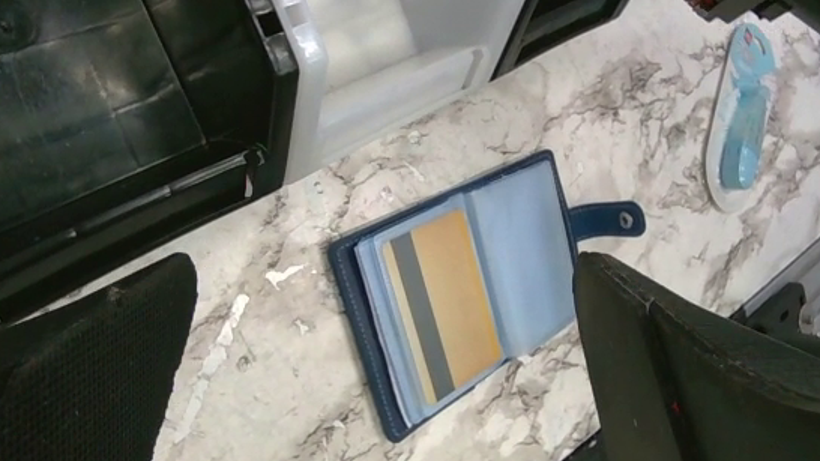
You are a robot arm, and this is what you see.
**Question:** Estimate the physical length of the thin credit card near (430, 256) from the picture. (in centimeters)
**Answer:** Estimated 8.5 cm.

**Question:** the depth at the thin credit card near (430, 256) in centimeters?
**Answer:** It's about 32.3 cm away.

